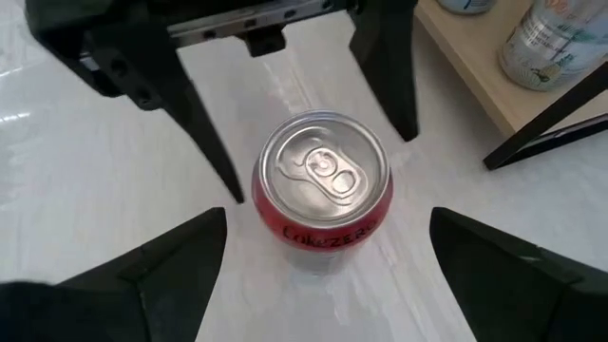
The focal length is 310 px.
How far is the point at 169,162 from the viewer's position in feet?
0.890

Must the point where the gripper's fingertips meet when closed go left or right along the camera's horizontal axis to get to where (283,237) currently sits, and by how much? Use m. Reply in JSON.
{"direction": "left", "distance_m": 0.018}

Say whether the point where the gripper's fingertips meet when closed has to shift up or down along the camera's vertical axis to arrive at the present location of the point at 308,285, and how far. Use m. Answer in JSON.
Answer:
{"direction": "down", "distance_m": 0.067}

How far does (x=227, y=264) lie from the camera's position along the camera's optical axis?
233mm

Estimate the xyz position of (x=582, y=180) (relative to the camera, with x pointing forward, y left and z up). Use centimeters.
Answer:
(25.2, -23.3, -1.0)

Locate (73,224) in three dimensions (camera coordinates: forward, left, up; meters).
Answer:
(0.250, 0.188, -0.046)

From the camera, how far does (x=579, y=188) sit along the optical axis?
24.9 centimetres

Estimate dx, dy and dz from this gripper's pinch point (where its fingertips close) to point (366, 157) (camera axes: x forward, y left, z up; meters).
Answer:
(0.022, -0.017, 0.023)

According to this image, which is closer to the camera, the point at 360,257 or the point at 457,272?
the point at 457,272

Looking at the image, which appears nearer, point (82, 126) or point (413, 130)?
point (413, 130)

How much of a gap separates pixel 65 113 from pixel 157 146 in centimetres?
10.8

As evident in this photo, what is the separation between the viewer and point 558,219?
0.239 meters

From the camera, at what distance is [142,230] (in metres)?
0.246

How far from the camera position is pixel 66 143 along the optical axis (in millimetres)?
283

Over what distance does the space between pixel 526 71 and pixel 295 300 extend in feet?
0.786

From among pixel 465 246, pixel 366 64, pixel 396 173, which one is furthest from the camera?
pixel 396 173

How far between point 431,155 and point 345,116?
160mm

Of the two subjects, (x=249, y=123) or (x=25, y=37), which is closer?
(x=249, y=123)

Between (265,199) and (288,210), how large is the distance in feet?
0.035

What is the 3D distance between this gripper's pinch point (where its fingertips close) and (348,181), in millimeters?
23

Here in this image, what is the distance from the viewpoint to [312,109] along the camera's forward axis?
0.951ft

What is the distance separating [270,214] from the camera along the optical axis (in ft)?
0.408

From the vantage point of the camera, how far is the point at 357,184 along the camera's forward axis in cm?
12.5

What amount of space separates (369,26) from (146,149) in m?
0.223

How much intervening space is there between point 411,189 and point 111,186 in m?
0.256

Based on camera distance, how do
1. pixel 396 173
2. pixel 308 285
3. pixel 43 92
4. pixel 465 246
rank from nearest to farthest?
pixel 465 246
pixel 308 285
pixel 396 173
pixel 43 92

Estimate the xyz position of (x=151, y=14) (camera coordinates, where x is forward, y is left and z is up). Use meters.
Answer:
(0.111, 0.055, 0.056)
